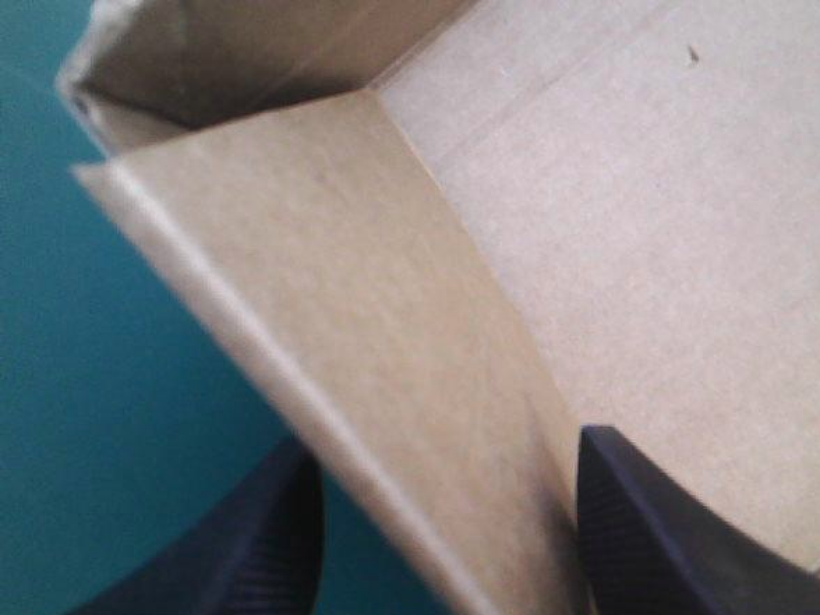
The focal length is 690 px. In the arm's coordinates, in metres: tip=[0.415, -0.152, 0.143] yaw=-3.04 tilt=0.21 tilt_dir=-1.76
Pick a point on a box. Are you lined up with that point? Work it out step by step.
Box: at (472, 230)
Spot straight below the gripper: (450, 481)
Gap right in the picture ≈ 0.010 m
Gap up in the picture ≈ 0.040 m
Picture right, in the arm's axes = (cos(yaw), sin(yaw)) = (cos(-3.04), sin(-3.04)) = (-0.995, -0.101)
Picture up, in the arm's axes = (-sin(yaw), cos(yaw)) = (0.101, -0.995)
Move = gap right · picture right + gap up · picture up = 0.010 · (-0.995, -0.101) + 0.040 · (0.101, -0.995) = (-0.006, -0.041) m
New position = tip + move = (0.415, -0.152) + (-0.006, -0.041) = (0.409, -0.193) m
Distance to move = √((-0.006)² + (-0.041)²) = 0.041 m
Lined up (within 0.02 m)? 0.041 ≥ 0.02, so no
